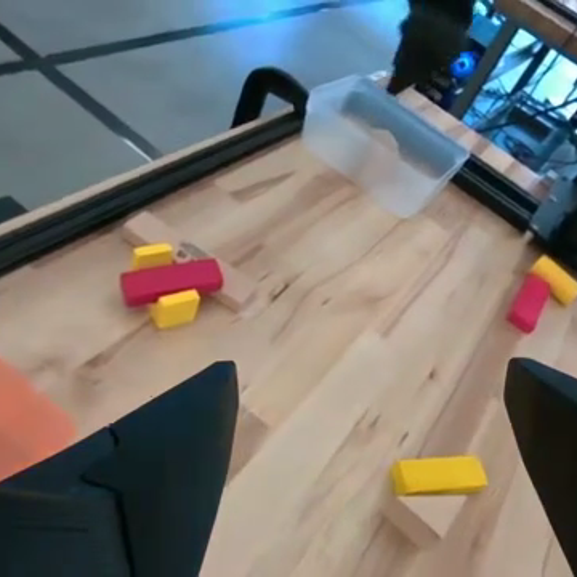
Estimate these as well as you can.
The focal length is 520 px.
In standard pixel coordinates, does the yellow block near (x=444, y=475) have a larger x-coordinate than the red block near (x=149, y=282)?
Answer:
yes
From the camera's view, which way would the red block near (x=149, y=282) have to be slid to move it away from the gripper, right or left?
Answer:
left
Would shoving the yellow block near (x=444, y=475) leftward bring it closer to the middle of the picture?
Answer:
yes
Would tapping the wood block near (x=423, y=513) from the right move it closer to the middle of the image?
Answer:
yes
